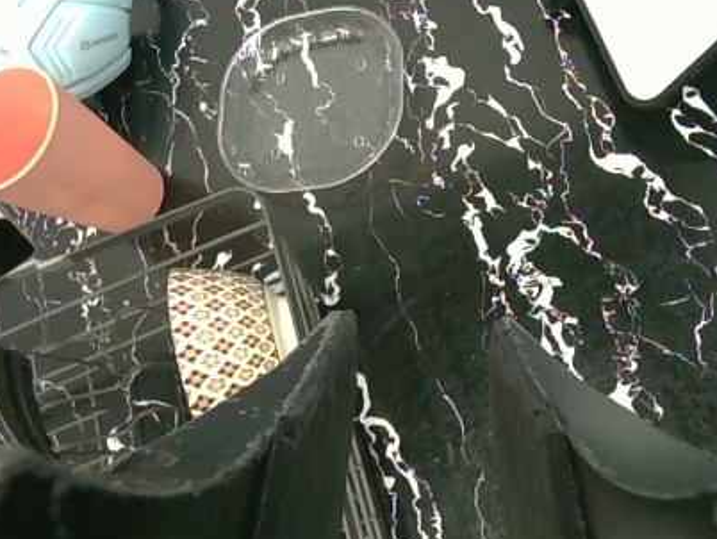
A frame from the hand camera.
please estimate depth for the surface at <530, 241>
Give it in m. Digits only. 0.438
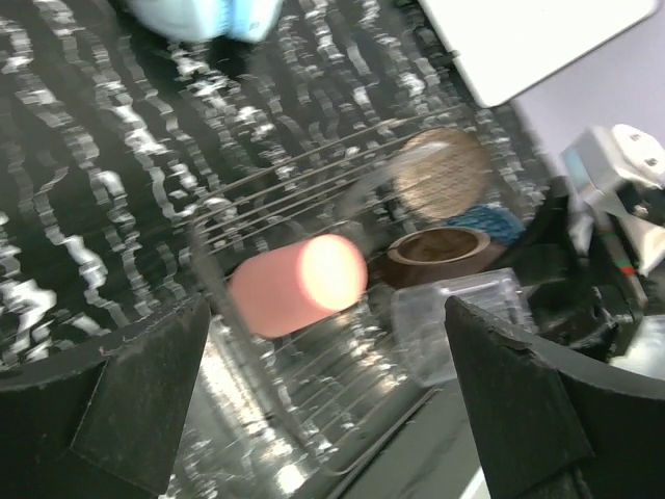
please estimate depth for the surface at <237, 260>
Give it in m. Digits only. 0.442
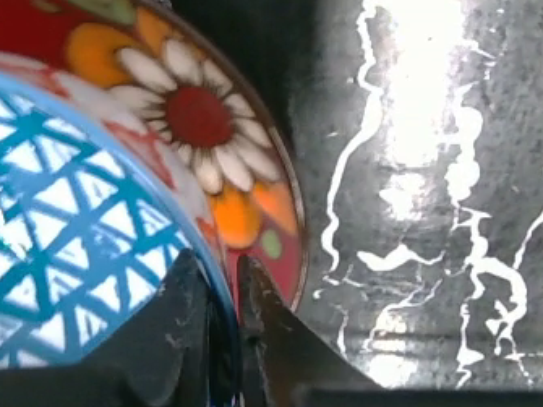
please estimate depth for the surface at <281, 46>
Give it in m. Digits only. 0.160
